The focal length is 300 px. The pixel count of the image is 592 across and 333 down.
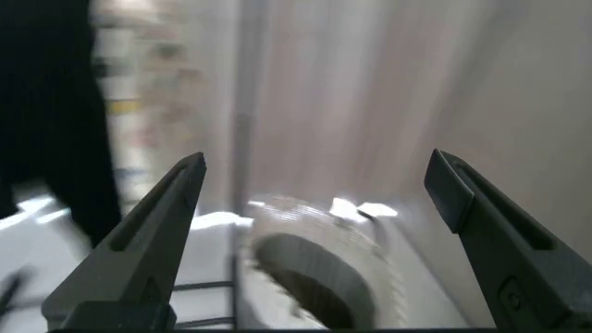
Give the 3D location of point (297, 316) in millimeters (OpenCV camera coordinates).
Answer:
(8, 280, 552)

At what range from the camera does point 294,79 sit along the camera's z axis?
1.170 m

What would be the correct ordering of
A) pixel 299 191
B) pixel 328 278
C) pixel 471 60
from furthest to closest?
pixel 299 191 > pixel 471 60 > pixel 328 278

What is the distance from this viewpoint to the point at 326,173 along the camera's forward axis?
1522 millimetres

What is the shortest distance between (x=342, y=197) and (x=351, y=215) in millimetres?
149

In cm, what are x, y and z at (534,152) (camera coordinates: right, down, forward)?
(76.1, -4.3, 92.8)

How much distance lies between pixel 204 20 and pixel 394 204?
49.33 inches

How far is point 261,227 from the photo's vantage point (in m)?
0.871

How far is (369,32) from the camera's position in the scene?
1090 mm

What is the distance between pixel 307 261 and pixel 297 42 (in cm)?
75.5

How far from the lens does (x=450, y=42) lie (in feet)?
3.785

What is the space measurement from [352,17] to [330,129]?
1.546 feet

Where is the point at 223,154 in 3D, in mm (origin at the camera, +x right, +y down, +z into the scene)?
(-318, -55, 1370)

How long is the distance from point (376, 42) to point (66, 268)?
4.571 feet

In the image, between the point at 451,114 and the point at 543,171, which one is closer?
the point at 543,171

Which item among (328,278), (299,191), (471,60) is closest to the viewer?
(328,278)

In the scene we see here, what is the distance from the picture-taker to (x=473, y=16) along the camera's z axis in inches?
43.12

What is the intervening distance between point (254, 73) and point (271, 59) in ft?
0.272

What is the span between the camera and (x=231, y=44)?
1054 millimetres

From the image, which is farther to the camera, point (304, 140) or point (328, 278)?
point (304, 140)

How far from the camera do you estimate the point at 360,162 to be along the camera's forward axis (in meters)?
1.509

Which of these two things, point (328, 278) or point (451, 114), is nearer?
point (328, 278)

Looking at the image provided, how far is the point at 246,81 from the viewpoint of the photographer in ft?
3.786
